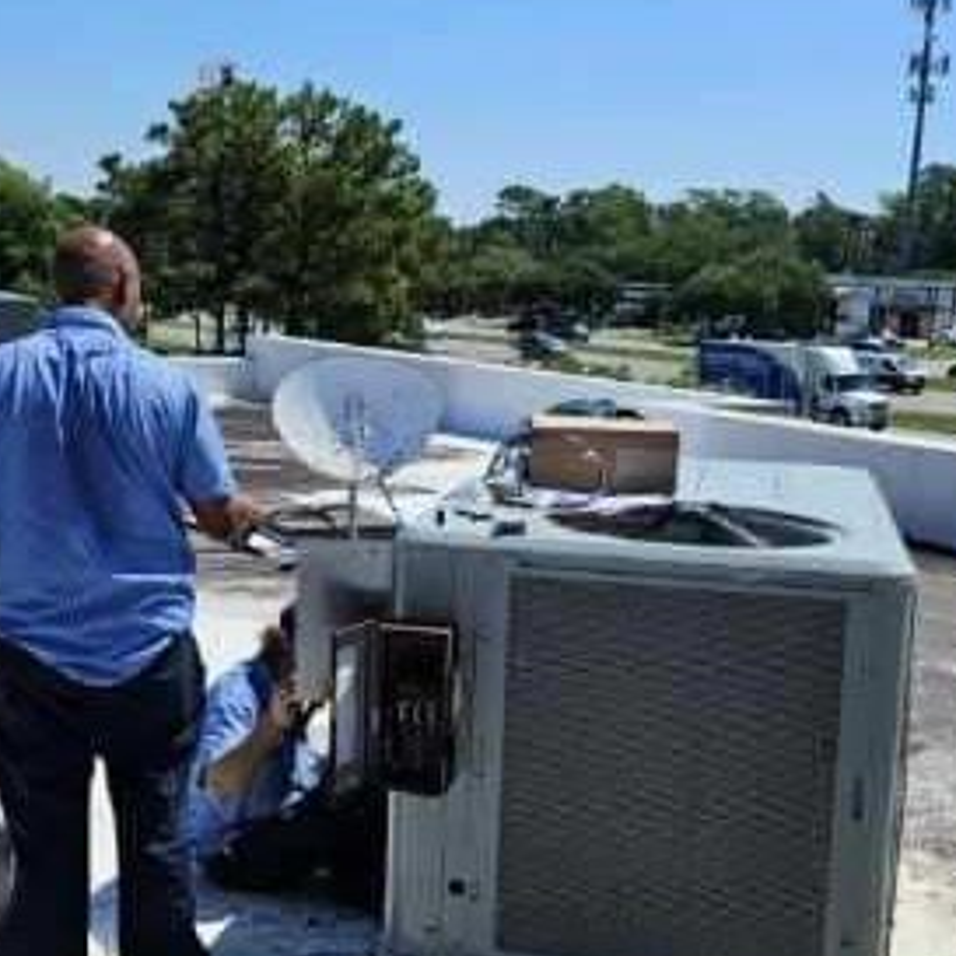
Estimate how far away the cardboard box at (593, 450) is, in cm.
414.8
